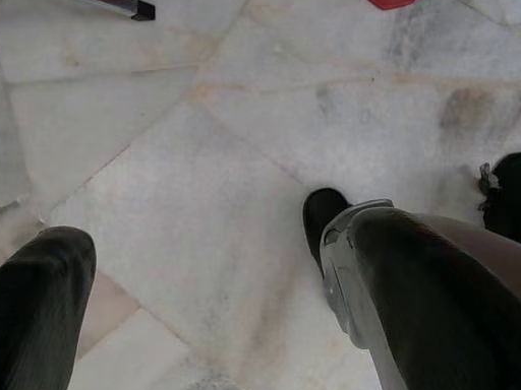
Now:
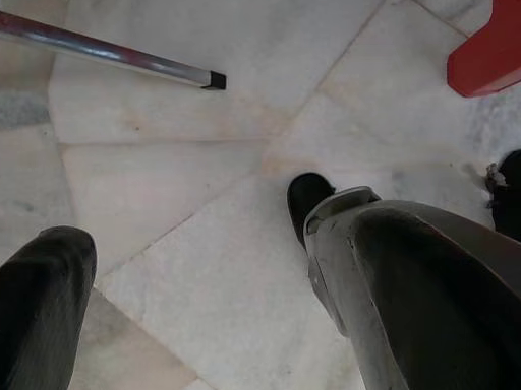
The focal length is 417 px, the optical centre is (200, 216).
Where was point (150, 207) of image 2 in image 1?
[89, 140]
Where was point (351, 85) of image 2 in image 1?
[274, 7]
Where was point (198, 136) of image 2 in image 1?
[132, 67]
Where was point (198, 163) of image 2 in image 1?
[133, 93]
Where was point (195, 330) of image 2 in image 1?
[136, 259]
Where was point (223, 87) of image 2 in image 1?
[152, 17]
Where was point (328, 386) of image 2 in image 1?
[264, 309]
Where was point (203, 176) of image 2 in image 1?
[137, 106]
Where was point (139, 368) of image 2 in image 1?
hidden
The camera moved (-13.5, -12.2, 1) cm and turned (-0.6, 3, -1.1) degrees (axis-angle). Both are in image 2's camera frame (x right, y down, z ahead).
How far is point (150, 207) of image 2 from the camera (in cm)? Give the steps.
In image 1: (89, 140)
Lens distortion: small
With the camera's turn undone = (89, 140) rotated by (0.6, -3, 1.1) degrees = (67, 132)
Shift in x = 67 − 150 = -83 px
Pixels from centre = 67 − 200 = -133 px
Depth = (focal length × move right − pixels from centre × move ahead) / shift = (417 × (-13.5) − (-133) × 1) / (-83) = (-5629.5 − (-133)) / (-83) = -5496.5 / (-83) = 66.2 cm
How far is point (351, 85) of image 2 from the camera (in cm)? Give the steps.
In image 1: (274, 7)
Lens distortion: small
With the camera's turn undone = (274, 7) rotated by (0.6, -3, 1.1) degrees = (256, 4)
Shift in x = 256 − 351 = -95 px
Pixels from centre = 256 − 200 = 56 px
Depth = (focal length × move right − pixels from centre × move ahead) / shift = (417 × (-13.5) − 56 × 1) / (-95) = (-5629.5 − 56) / (-95) = -5685.5 / (-95) = 59.8 cm
